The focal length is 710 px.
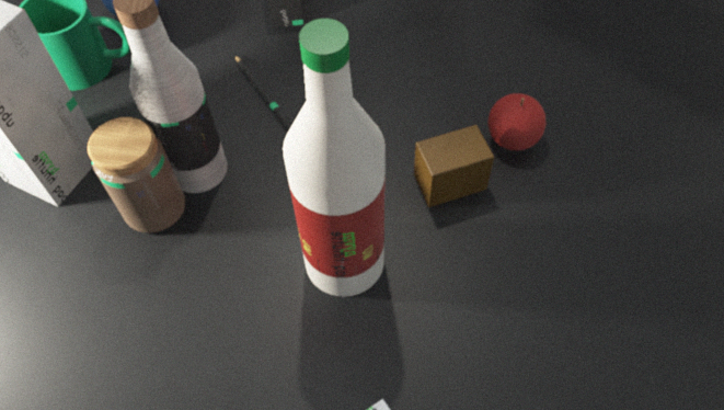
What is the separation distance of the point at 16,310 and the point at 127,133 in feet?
0.66

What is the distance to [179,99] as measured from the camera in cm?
61.6

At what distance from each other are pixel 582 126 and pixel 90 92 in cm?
54.9

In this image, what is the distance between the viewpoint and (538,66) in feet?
2.67

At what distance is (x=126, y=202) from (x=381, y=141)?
0.27 metres

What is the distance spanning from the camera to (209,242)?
0.70 metres

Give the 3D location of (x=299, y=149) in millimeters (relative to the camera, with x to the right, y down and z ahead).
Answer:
(-44, -39, 504)

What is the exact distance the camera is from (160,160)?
2.103ft

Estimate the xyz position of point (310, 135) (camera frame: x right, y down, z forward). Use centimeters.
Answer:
(-3.5, -4.8, 49.0)

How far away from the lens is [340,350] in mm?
642

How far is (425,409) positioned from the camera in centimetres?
61.2

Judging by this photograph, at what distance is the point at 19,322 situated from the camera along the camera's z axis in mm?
664

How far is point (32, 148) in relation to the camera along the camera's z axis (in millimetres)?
662

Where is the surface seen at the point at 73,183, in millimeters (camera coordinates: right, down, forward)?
(-293, -22, 735)

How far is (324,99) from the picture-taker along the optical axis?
0.46 meters

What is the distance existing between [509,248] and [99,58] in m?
0.49

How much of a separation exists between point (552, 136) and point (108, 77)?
50.3 cm
